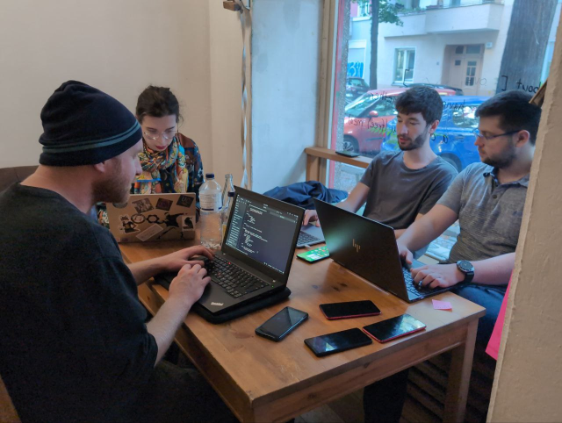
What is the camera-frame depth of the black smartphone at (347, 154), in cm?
261.7
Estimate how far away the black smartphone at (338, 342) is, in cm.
100.9
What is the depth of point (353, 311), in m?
1.152
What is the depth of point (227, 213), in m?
1.740
